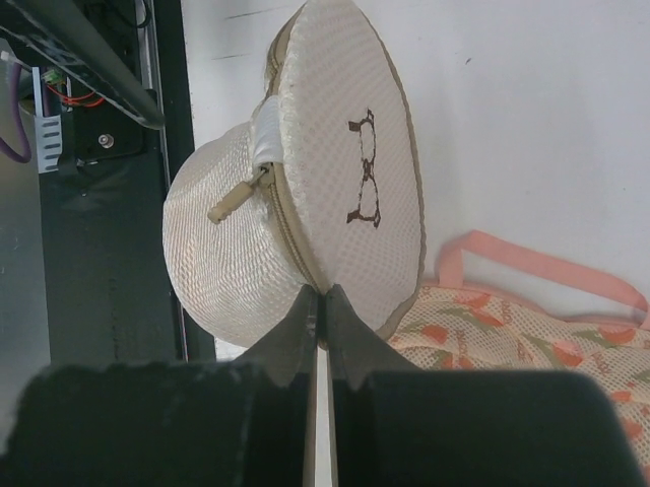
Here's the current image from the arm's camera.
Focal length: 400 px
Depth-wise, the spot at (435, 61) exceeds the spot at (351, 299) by 215 millimetres.
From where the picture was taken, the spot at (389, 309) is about 189 millimetres away.
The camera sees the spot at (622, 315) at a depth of 340 millimetres.
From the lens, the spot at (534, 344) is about 320 millimetres away.
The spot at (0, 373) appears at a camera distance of 391 millimetres.
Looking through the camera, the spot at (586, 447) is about 29 millimetres away.
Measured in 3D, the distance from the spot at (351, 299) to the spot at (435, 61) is 306 millimetres.
